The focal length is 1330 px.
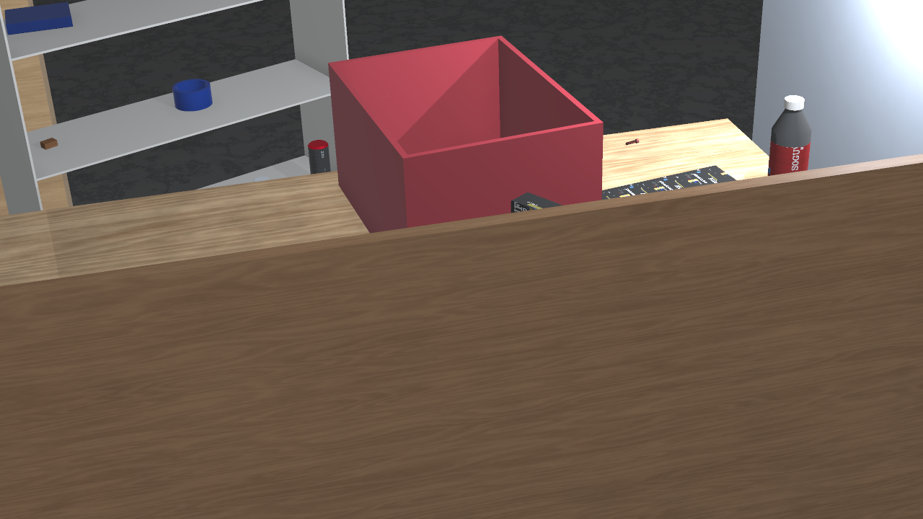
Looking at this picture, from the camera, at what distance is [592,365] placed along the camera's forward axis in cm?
145.0

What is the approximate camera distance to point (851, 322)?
4.955ft

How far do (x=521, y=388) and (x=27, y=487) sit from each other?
20.53 inches

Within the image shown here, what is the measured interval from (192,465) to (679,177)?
3.581ft

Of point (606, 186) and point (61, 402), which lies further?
point (606, 186)

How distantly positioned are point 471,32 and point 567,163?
11.486 ft

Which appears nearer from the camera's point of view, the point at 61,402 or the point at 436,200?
the point at 61,402

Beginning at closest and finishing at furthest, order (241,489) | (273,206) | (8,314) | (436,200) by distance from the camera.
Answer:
(8,314) < (241,489) < (436,200) < (273,206)

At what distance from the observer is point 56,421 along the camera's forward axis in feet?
4.335

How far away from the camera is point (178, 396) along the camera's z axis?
4.403ft

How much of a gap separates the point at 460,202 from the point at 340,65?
0.403 m

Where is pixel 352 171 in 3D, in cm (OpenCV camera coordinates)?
(-17.3, -14.1, 212.9)

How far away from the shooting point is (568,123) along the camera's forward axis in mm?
2002

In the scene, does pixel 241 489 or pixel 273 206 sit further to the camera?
pixel 273 206

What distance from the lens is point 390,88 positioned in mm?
2196

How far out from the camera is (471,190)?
6.161 ft

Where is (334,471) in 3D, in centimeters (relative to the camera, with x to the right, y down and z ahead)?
(-13.6, 22.8, 143.3)

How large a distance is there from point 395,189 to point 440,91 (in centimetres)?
38.9

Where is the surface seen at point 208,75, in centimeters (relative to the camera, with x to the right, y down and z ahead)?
(-94.9, -69.2, 500.5)

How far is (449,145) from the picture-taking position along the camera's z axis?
2.283 metres

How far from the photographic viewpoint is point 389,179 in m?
1.912

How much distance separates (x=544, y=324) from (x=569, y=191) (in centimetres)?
55.7

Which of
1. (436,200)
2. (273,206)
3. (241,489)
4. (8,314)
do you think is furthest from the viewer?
(273,206)
